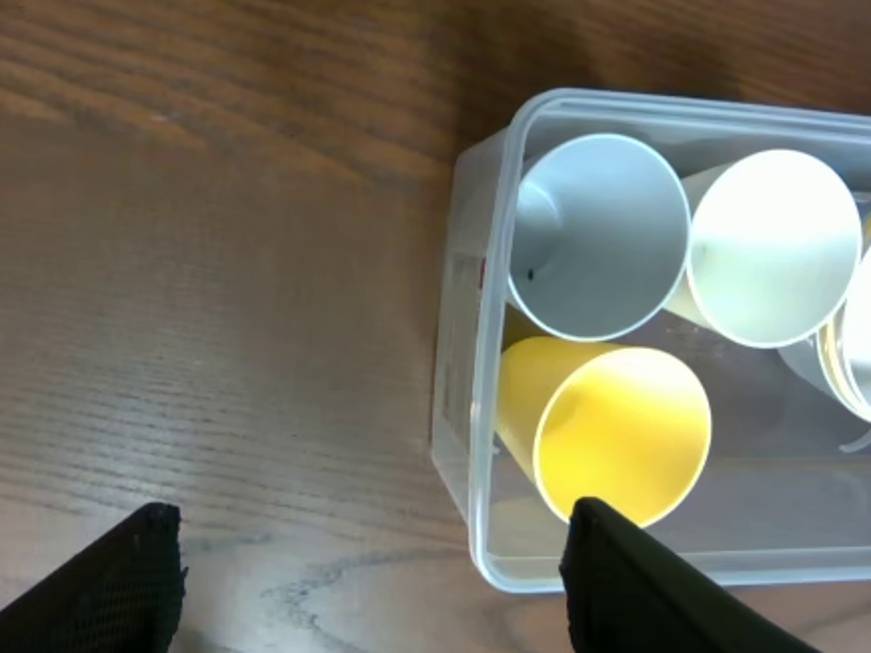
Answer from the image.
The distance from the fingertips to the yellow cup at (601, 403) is 240 mm.
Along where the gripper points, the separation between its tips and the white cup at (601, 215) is 207 mm.
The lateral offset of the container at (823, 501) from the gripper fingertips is 261 mm right.
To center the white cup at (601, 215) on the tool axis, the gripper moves 108 mm right and 21 mm down.
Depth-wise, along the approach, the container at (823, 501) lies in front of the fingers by 206 mm.
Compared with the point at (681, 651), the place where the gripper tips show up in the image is higher.
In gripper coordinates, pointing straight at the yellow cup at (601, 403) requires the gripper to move down.
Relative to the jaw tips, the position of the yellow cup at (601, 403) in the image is higher.
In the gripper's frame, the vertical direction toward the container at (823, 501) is down.
